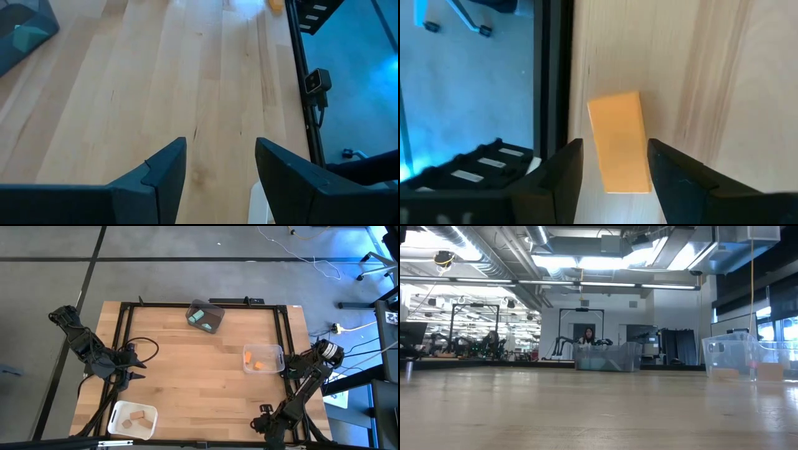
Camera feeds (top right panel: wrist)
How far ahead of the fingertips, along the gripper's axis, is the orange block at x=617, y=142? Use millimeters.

10

